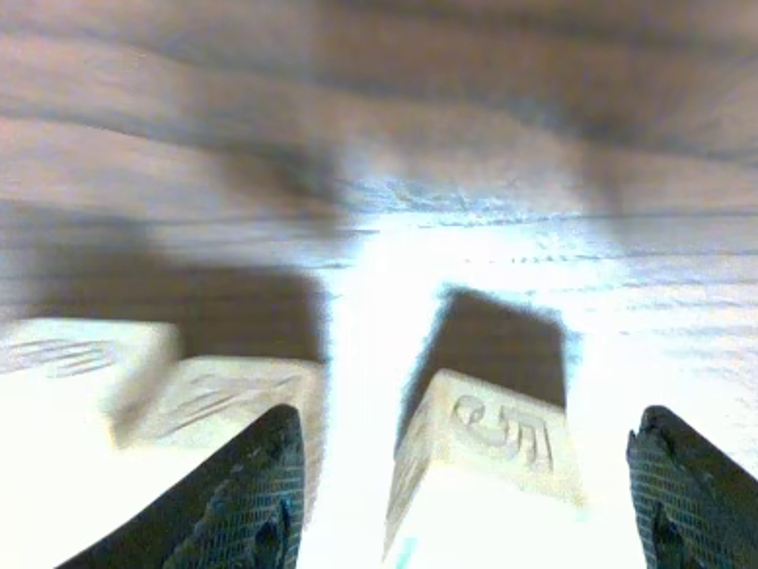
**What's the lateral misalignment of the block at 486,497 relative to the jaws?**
right: 0.5 cm

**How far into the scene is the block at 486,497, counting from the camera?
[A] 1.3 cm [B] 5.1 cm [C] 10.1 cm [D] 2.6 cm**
[C]

